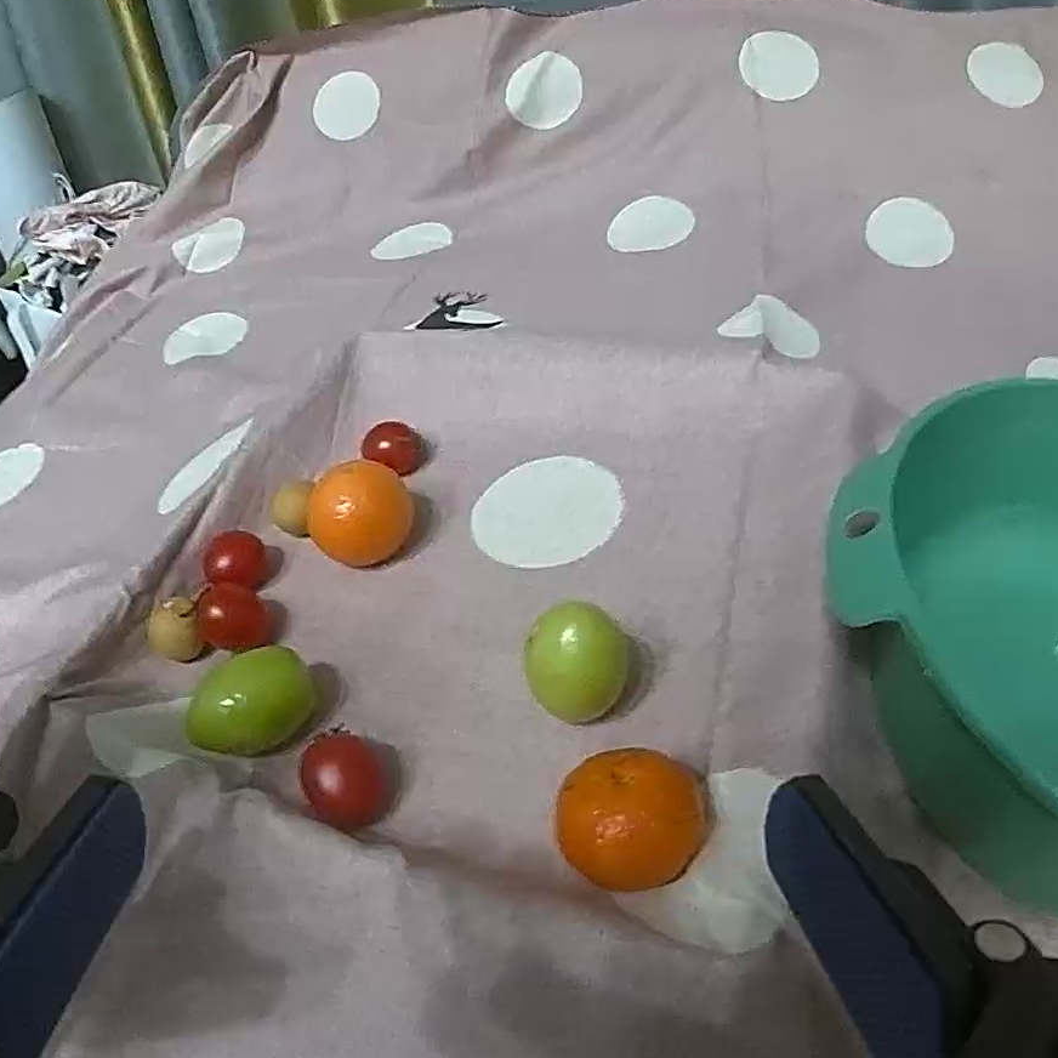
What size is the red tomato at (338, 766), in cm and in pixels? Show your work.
Actual span: about 3.3 cm
Edges: (324, 735), (364, 826)
Span in the image = sqrt((364 - 324)^2 + (826 - 735)^2) = 99 px
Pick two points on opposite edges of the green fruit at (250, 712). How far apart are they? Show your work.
Actual span: about 3.6 cm
Edges: (232, 657), (264, 752)
Span in the image = sqrt((264 - 232)^2 + (752 - 657)^2) = 100 px
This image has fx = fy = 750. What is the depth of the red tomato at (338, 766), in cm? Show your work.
Depth = focal length * actual span / span in the image = 750 * 3.3 / 99 = 25.0 cm
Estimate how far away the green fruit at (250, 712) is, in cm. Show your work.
Depth = focal length * actual span / span in the image = 750 * 3.6 / 100 = 27.0 cm
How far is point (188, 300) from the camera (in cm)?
58.9
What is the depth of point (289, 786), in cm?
25.8
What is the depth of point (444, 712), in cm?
27.0
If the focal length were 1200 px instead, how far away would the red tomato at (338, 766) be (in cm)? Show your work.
Depth = focal length * actual span / span in the image = 1200 * 3.3 / 99 = 40.0 cm
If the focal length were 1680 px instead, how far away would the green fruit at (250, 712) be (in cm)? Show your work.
Depth = focal length * actual span / span in the image = 1680 * 3.6 / 100 = 60.5 cm
